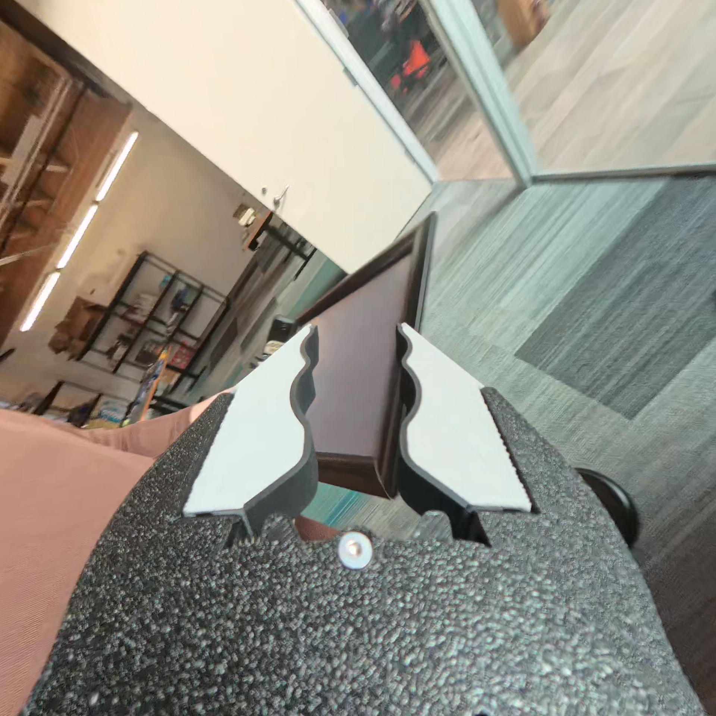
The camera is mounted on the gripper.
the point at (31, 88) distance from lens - 3.74 m
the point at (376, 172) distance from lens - 2.22 m
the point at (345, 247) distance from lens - 2.39 m
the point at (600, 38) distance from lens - 1.77 m
